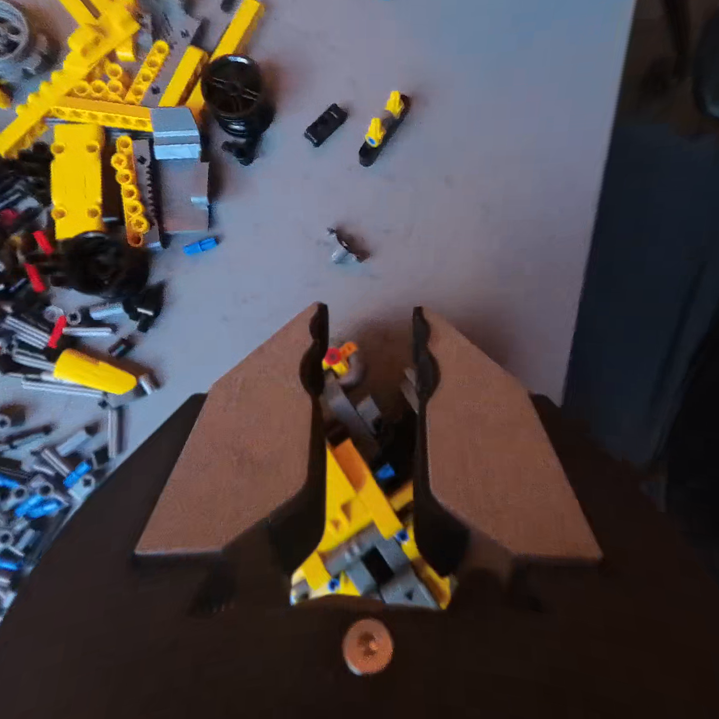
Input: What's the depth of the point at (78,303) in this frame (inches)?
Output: I'd estimate 9 inches.
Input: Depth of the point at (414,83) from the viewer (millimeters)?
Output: 219 millimeters.
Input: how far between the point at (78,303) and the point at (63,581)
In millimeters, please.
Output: Estimated: 195 millimeters.
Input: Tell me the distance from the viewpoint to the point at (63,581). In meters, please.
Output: That's 0.06 meters.
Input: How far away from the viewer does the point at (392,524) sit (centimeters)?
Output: Maybe 16 centimeters.
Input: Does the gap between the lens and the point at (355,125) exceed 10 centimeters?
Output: Yep
